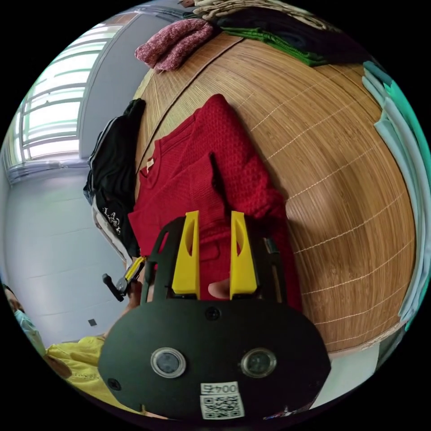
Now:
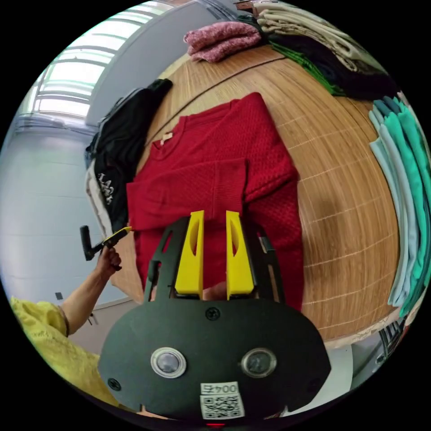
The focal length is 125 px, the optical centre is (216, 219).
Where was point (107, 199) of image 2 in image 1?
[117, 230]
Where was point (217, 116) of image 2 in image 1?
[185, 134]
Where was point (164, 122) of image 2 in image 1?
[145, 147]
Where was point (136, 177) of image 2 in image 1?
[135, 205]
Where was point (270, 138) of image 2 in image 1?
[240, 155]
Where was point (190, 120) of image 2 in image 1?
[163, 144]
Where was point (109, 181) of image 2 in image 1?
[113, 213]
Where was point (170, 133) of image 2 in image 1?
[152, 159]
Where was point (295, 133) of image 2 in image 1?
[273, 133]
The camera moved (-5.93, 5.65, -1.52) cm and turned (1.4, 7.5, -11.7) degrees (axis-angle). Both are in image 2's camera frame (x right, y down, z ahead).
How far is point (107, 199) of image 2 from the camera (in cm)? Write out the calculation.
Same point in image 1: (117, 230)
Lens distortion: too large to triangulate
Depth ≈ 52.5 cm
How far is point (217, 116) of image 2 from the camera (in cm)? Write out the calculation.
Same point in image 1: (185, 134)
Lens distortion: too large to triangulate
Depth ≈ 23.7 cm
